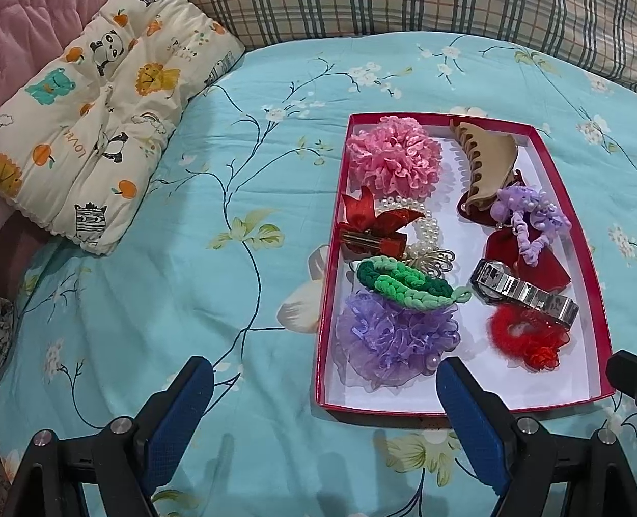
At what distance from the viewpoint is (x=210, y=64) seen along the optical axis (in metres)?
0.405

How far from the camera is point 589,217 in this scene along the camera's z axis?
0.227 metres

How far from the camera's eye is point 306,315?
22.8 centimetres

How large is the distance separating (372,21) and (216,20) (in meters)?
0.265

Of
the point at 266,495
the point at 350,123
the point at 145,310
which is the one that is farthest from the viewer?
the point at 350,123

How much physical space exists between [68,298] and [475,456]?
1.291ft

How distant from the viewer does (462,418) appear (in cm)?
8.1

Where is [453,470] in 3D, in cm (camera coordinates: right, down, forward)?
(8.2, 12.8, 14.6)

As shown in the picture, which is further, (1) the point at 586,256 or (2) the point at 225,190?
(2) the point at 225,190

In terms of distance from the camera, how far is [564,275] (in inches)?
7.72

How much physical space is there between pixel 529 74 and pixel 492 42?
0.077m

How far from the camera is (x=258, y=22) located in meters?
0.411

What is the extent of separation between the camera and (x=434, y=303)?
6.35 inches

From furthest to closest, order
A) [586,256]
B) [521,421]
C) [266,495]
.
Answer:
[586,256] → [266,495] → [521,421]

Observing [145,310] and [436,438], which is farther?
[145,310]

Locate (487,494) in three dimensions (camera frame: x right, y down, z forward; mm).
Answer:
(103, 142, 129)

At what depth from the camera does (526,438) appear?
58 millimetres

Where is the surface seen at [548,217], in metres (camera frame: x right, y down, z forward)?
(0.181, -0.035, 0.198)

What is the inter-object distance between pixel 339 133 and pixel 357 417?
0.929ft

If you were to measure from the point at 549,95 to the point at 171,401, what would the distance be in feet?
1.622

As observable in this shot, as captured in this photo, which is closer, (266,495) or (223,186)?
(266,495)

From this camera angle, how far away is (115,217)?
316 millimetres

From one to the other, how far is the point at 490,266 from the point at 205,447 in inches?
9.61
